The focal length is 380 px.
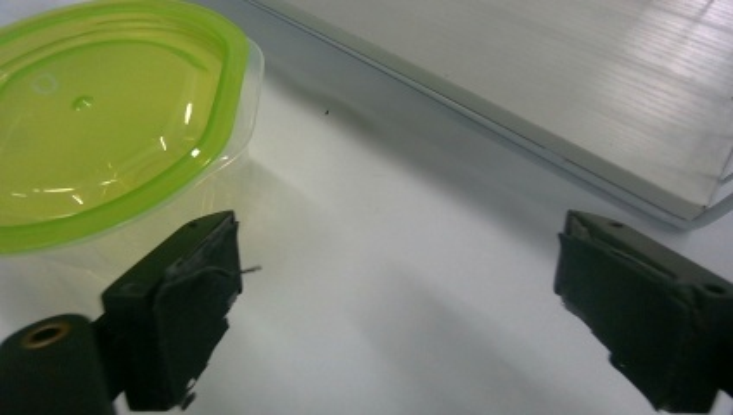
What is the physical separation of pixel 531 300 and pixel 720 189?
8.4 cm

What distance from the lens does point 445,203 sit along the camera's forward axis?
0.162 meters

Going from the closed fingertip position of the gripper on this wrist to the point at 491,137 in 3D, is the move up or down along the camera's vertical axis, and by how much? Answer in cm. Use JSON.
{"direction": "up", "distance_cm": 4.0}

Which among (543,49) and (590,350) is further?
(543,49)

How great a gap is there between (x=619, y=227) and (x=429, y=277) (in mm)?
73

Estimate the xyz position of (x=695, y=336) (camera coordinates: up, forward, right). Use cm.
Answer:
(-2.1, 6.1, 5.4)

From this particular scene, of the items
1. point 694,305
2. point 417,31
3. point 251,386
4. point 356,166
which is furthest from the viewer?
point 417,31

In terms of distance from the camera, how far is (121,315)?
0.061 meters

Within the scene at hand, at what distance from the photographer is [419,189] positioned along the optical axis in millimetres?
166

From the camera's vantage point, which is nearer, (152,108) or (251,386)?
(251,386)

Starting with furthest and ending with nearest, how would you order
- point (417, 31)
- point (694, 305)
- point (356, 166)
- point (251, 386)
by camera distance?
point (417, 31), point (356, 166), point (251, 386), point (694, 305)

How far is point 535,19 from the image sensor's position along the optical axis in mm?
200

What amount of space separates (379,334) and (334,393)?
0.081 feet

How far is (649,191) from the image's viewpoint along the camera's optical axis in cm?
14.6

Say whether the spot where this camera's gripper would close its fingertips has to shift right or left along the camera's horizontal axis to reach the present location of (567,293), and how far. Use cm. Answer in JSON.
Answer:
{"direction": "right", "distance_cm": 4.0}

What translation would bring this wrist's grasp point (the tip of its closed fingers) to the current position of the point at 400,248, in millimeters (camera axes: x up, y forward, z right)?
(-10, 40, 5)

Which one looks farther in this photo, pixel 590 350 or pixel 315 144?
pixel 315 144

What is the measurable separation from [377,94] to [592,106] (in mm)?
100

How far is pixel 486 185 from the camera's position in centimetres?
16.6

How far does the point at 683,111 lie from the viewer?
163 millimetres

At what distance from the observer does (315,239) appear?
0.511 feet

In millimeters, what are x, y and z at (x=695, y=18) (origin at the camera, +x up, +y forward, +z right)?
(99, 197, 173)

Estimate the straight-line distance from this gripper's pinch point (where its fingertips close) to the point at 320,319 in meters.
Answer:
0.051

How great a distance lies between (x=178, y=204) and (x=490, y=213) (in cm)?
13.6

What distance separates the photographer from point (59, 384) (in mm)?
51

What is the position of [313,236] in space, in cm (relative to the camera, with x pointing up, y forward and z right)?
(-1.2, 15.6, -2.2)

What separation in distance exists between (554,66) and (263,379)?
7.35 inches
